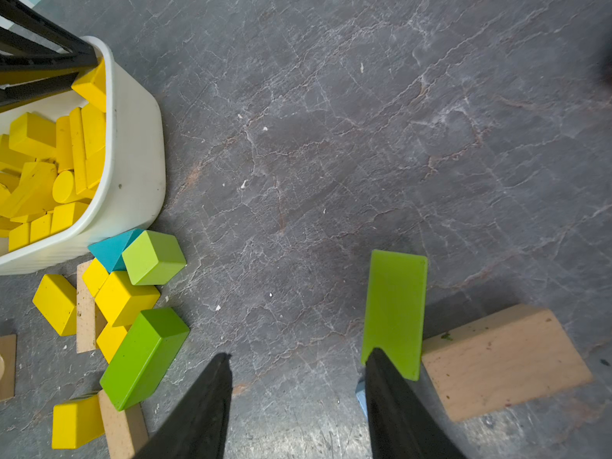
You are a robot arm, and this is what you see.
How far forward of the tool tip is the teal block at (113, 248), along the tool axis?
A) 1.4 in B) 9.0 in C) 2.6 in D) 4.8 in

D) 4.8 in

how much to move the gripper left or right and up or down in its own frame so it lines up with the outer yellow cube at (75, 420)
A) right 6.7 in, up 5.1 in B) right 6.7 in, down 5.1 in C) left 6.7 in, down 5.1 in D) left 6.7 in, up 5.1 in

C) left 6.7 in, down 5.1 in

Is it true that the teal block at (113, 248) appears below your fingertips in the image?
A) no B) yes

A) no

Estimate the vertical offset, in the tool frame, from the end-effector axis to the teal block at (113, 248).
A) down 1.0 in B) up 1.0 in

A) down 1.0 in

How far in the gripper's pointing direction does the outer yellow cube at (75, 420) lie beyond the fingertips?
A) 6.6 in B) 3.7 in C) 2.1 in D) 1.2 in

C) 2.1 in

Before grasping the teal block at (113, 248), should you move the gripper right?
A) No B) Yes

A) No

